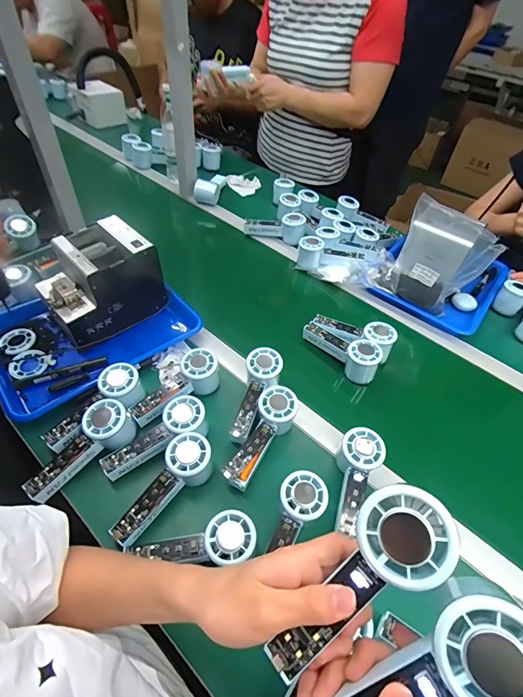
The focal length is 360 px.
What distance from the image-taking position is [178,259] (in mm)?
1515

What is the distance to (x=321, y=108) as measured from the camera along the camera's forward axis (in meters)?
1.036

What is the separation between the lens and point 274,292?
161.0 cm

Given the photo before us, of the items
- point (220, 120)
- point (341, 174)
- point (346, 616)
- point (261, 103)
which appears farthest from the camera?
point (220, 120)

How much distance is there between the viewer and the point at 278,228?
0.919 m

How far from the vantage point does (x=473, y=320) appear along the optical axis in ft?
2.451

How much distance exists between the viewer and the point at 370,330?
0.649m

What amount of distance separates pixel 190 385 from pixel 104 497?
0.195m

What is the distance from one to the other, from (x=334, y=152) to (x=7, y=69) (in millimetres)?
888

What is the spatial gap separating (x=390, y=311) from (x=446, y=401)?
35.6 cm

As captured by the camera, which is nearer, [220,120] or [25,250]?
[25,250]

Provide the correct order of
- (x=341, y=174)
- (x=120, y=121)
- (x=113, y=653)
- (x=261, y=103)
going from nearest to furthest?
1. (x=113, y=653)
2. (x=261, y=103)
3. (x=341, y=174)
4. (x=120, y=121)

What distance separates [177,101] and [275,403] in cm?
80.6

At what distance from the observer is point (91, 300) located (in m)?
0.623

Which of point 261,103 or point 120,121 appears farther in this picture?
point 120,121

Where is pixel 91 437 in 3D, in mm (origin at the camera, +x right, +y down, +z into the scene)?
(-225, 118, 480)

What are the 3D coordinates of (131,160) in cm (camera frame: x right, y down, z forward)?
(-44.2, -64.0, 122.9)

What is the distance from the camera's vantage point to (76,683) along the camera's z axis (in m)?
0.240

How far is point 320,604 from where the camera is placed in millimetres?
227

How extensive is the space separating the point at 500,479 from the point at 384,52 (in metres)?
1.138

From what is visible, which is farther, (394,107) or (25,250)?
(394,107)

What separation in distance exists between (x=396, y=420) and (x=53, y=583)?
0.909m

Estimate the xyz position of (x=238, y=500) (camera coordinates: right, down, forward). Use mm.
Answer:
(-32, 213, 508)
